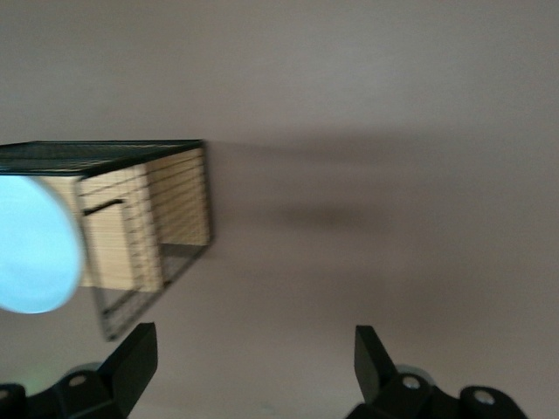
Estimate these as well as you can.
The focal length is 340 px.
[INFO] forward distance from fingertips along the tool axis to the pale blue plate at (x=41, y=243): 0.211 m
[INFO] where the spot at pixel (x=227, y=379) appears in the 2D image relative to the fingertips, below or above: below
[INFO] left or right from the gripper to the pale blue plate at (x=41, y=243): left
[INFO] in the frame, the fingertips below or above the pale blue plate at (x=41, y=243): below
